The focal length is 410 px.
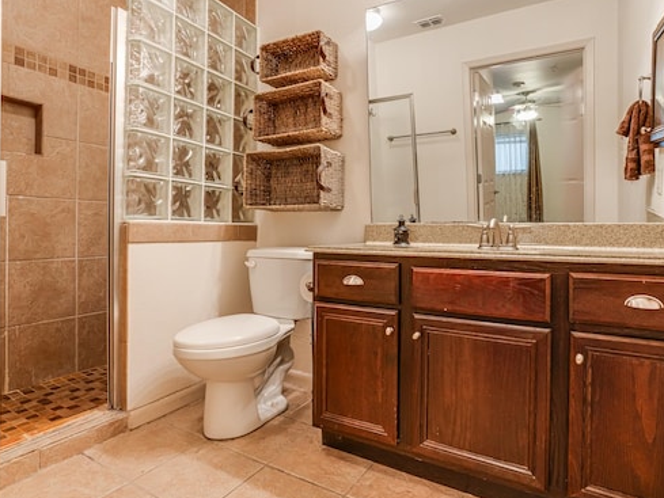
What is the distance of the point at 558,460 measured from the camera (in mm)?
1192

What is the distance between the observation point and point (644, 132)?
1.42 m

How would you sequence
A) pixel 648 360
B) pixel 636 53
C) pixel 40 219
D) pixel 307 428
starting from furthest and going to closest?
pixel 40 219, pixel 307 428, pixel 636 53, pixel 648 360

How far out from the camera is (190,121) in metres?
2.06

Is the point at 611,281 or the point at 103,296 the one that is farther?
the point at 103,296

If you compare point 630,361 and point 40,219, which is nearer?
point 630,361

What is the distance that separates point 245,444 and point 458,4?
2.13 metres

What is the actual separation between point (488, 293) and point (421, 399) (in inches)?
17.0

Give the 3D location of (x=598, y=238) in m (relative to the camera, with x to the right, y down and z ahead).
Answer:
(1.02, -0.04, 1.57)

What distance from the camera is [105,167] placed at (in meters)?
2.50

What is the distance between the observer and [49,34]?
7.16ft

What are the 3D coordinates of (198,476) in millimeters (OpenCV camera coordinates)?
(-478, 816, 1491)

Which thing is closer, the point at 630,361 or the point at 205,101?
the point at 630,361

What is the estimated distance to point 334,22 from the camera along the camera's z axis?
2164mm

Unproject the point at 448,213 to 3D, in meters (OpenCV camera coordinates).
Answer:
(0.54, -0.16, 1.87)

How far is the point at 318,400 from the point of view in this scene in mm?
1618

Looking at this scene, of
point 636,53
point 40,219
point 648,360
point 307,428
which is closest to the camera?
point 648,360

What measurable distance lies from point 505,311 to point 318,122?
1.37 m

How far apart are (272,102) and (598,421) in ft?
6.67

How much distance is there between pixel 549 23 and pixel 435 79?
1.61 ft

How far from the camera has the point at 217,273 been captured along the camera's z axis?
2199 mm

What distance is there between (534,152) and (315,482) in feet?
5.01

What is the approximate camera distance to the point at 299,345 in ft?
7.63
